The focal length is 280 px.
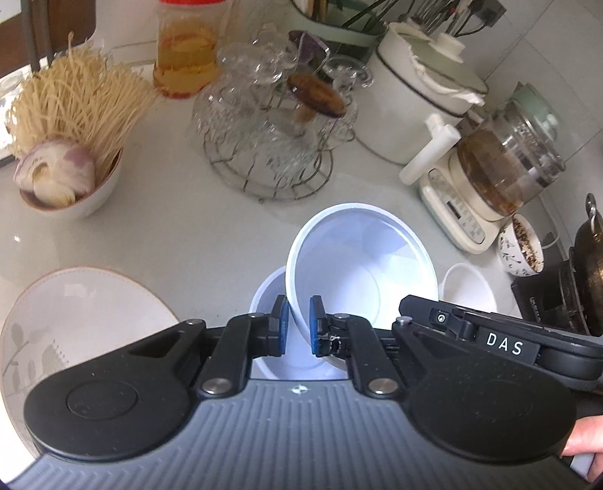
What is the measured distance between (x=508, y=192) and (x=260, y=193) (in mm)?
369

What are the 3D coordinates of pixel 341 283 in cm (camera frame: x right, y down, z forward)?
(3.0, 3.4, 20.4)

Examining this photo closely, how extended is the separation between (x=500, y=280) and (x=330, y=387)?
0.50 metres

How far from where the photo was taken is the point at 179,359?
6.8 cm

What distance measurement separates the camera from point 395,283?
20.7cm

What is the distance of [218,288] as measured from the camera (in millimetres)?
253

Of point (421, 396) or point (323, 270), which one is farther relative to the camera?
point (323, 270)

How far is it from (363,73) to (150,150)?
10.30 inches

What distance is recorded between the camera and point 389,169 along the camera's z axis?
41.8 cm

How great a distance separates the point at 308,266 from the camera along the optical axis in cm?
18.7

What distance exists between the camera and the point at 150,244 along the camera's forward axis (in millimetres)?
246

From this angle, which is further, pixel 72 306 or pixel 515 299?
pixel 515 299

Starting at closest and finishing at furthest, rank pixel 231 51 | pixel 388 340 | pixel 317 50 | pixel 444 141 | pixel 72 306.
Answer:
1. pixel 388 340
2. pixel 72 306
3. pixel 231 51
4. pixel 317 50
5. pixel 444 141

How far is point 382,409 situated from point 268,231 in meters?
0.26

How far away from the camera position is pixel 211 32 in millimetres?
287

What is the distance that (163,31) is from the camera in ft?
0.84

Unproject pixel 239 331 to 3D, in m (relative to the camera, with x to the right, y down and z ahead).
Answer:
(-0.021, 0.032, 0.091)

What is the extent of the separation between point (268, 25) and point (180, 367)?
36.5cm

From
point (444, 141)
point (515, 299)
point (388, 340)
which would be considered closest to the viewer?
point (388, 340)

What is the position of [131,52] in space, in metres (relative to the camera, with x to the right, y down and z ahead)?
(-0.268, -0.292, 0.314)

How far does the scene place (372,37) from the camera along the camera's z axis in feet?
1.15

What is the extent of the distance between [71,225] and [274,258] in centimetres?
22.2

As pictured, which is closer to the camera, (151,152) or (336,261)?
(336,261)
